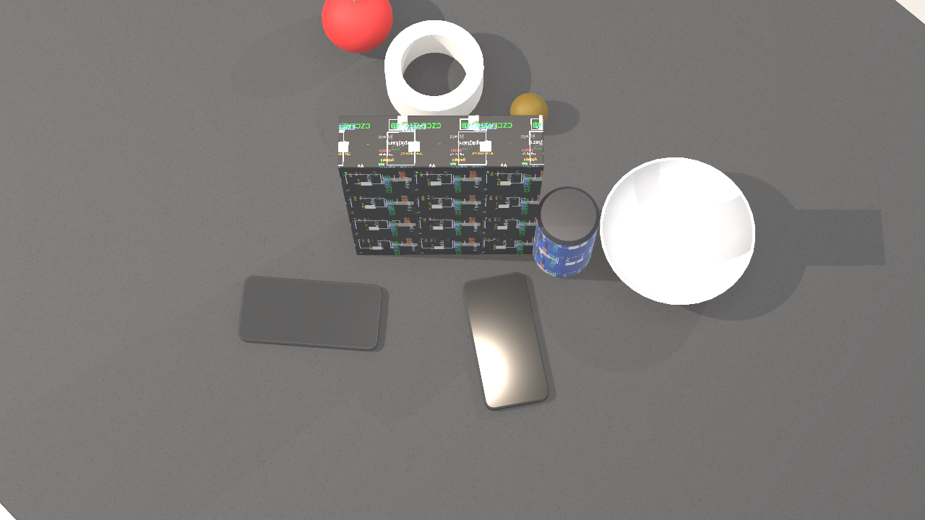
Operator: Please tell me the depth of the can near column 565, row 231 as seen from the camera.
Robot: 1.64 meters
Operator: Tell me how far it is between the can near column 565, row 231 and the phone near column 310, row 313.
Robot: 0.30 meters
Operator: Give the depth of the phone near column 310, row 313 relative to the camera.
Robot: 1.73 meters
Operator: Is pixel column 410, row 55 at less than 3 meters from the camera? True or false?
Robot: true
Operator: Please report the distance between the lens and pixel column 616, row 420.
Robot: 1.70 meters
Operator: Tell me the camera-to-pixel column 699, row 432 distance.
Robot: 1.70 meters
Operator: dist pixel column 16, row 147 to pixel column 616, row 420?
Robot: 0.75 meters
